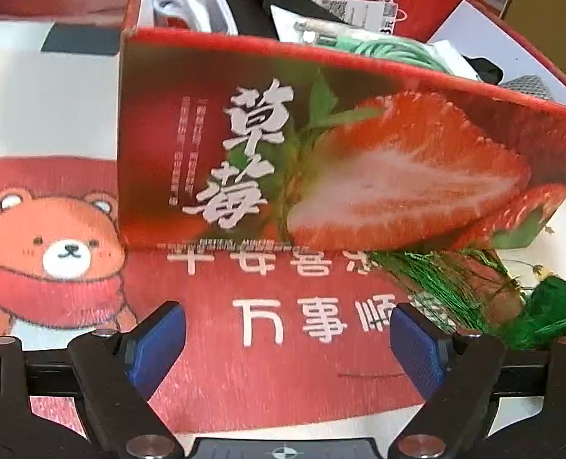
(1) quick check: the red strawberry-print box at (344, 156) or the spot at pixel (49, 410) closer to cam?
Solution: spot at pixel (49, 410)
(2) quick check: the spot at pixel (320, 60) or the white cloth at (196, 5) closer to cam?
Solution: spot at pixel (320, 60)
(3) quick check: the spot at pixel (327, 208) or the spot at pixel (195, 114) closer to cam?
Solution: spot at pixel (195, 114)
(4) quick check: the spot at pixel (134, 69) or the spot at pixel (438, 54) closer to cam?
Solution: spot at pixel (134, 69)
